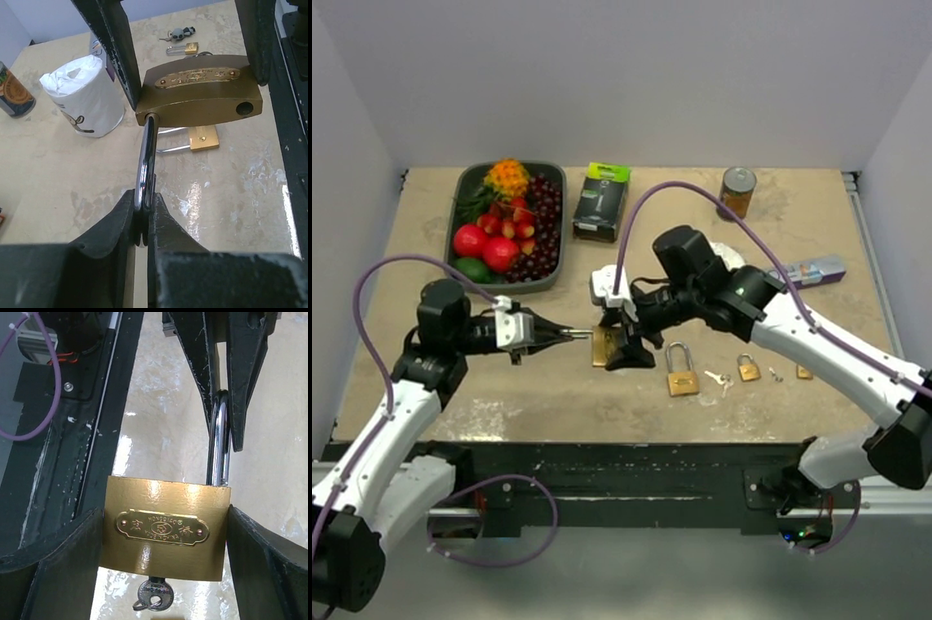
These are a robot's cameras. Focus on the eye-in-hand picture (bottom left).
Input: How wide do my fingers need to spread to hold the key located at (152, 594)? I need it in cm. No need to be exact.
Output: 2 cm
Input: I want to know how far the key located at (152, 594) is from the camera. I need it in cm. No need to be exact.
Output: 14 cm
